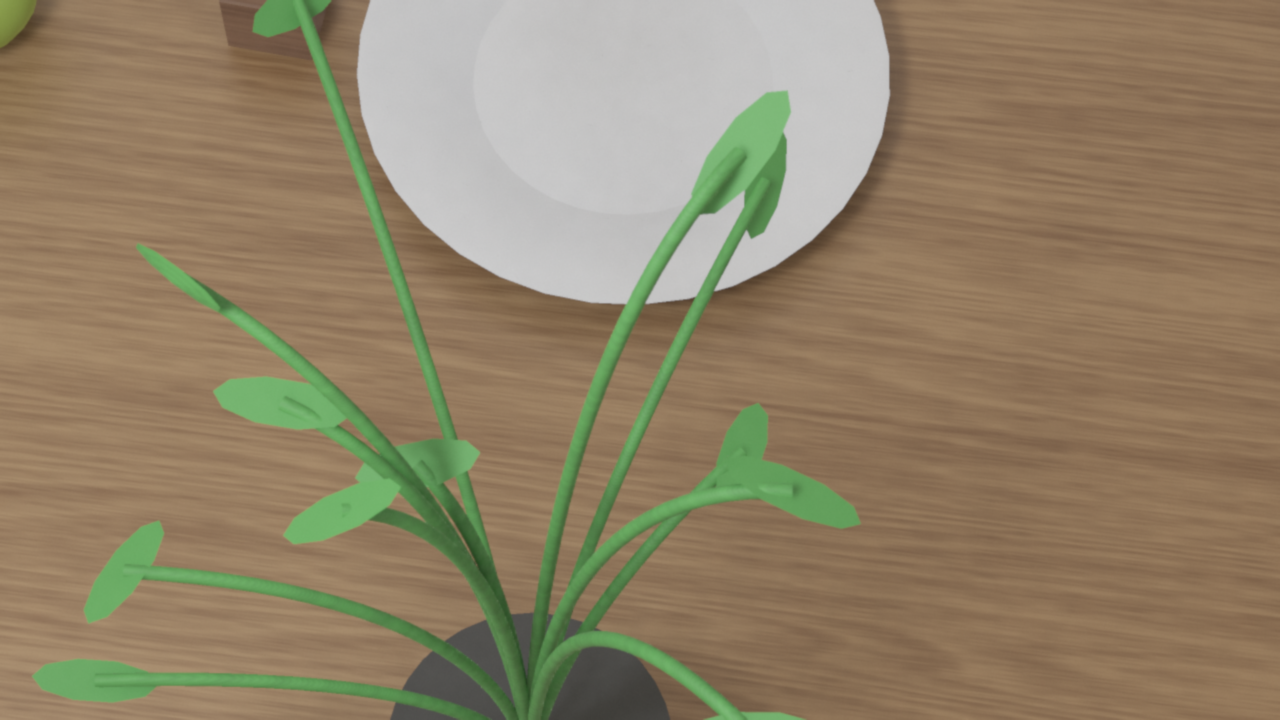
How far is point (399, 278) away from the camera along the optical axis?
0.757 metres

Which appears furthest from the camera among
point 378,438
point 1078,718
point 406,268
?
point 406,268

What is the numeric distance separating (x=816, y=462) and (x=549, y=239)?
0.427 ft

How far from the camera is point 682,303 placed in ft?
3.246

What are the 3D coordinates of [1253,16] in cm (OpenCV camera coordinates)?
(24.4, -13.7, 105.0)

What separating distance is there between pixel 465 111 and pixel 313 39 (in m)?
0.240

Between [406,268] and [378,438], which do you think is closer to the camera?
[378,438]

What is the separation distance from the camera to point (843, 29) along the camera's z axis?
3.366ft

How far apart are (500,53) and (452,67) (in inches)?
0.81

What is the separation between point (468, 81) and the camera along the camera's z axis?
3.351 ft

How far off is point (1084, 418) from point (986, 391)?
0.122ft

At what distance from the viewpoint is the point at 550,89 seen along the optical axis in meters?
1.022

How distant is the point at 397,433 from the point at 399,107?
130mm

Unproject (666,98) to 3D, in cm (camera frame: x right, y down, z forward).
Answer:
(1.0, -10.1, 102.2)

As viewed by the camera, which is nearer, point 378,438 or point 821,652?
point 378,438

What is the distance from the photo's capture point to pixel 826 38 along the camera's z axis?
102.6 cm

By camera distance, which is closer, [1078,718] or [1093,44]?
[1078,718]

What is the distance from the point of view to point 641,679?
0.842 metres

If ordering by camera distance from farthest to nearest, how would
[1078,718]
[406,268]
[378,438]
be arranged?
[406,268], [1078,718], [378,438]

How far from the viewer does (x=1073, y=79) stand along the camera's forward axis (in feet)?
3.397

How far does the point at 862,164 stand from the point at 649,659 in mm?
397

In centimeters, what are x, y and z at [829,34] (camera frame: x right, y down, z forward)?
(7.4, -12.7, 102.7)

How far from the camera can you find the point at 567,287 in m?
0.973
